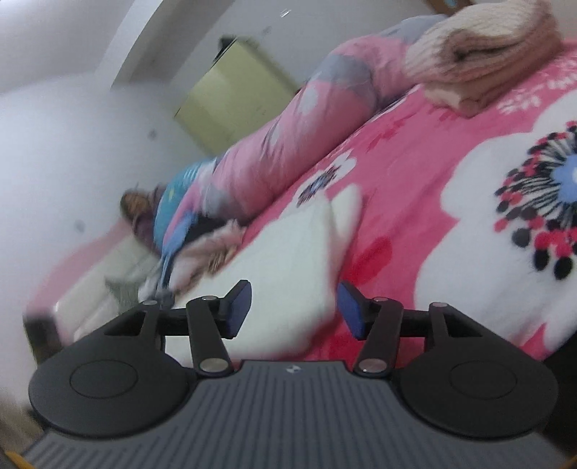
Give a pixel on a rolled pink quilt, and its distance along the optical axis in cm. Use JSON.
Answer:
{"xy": [289, 141], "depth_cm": 79.7}

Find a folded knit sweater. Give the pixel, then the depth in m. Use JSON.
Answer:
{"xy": [483, 47], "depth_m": 0.205}

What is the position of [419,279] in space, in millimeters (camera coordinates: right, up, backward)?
(76, -33, -148)

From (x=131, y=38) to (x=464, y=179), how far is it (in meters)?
2.712

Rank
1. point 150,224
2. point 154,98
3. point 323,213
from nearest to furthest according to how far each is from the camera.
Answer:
1. point 323,213
2. point 150,224
3. point 154,98

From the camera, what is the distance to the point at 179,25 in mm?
2259

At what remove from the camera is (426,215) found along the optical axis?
0.631ft

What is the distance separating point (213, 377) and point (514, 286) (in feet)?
0.421

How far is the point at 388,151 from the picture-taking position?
0.440 m

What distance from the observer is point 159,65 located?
2.589 meters

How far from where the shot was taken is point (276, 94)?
2180 mm

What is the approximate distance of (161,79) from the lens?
260.5 cm

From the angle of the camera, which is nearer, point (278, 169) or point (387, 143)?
point (387, 143)

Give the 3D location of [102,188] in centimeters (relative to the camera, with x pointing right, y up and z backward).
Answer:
(-137.3, 26.2, -157.1)

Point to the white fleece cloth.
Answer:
[289, 260]

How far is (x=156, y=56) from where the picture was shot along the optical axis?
252.1 centimetres

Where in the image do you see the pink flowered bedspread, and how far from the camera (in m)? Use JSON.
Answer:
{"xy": [415, 202], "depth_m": 0.223}

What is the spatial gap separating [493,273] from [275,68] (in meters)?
2.652

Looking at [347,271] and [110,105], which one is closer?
[347,271]

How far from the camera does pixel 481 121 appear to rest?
9.02 inches

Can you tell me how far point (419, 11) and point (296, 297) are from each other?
2.775 metres
